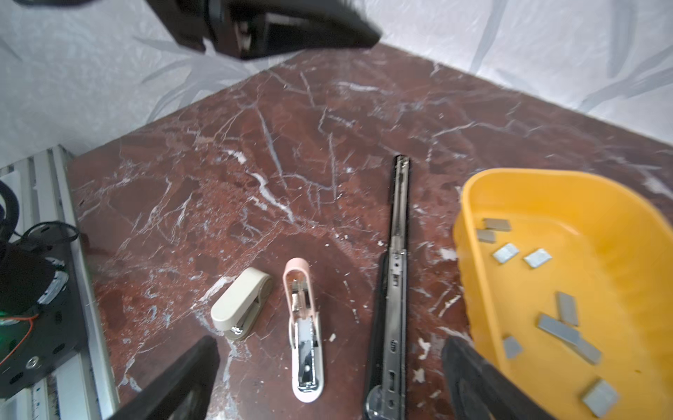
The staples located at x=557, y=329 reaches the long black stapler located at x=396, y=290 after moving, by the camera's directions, 0.14 metres to the left, 0.03 metres up and 0.01 metres forward.
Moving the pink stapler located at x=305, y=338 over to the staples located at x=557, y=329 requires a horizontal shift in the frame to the right.
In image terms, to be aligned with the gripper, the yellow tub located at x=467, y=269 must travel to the left.
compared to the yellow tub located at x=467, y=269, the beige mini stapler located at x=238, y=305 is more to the left in this shot.
